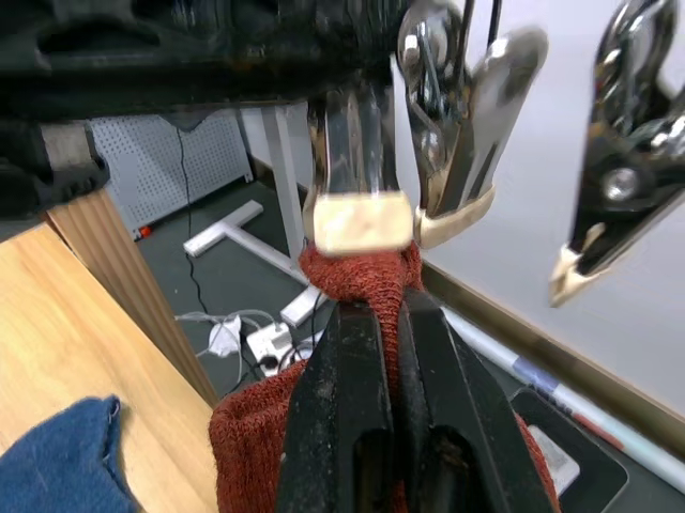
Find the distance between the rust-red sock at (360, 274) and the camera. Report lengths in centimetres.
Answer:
8.8 centimetres
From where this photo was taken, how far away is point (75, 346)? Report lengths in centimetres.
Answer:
30.7 centimetres
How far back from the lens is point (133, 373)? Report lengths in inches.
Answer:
11.2 inches
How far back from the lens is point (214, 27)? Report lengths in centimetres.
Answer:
7.1 centimetres
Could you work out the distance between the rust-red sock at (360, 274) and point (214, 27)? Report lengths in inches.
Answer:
2.1 inches
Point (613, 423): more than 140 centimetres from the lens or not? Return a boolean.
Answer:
false
